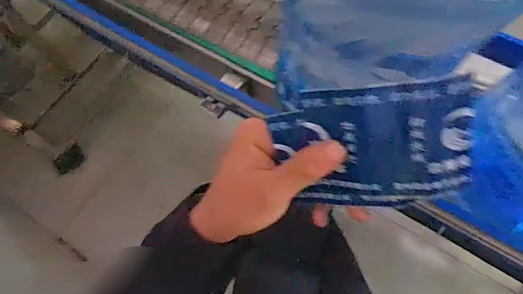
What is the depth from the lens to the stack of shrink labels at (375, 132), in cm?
22.0
